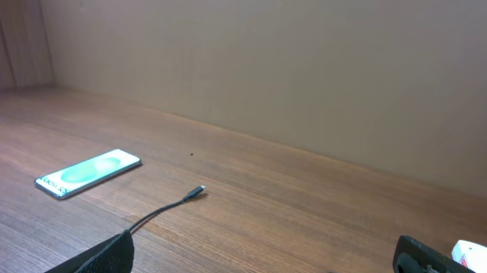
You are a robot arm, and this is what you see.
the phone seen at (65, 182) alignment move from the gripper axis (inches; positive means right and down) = [-12.0, 5.7]
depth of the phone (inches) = 16.0
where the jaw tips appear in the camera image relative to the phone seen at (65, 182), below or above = below
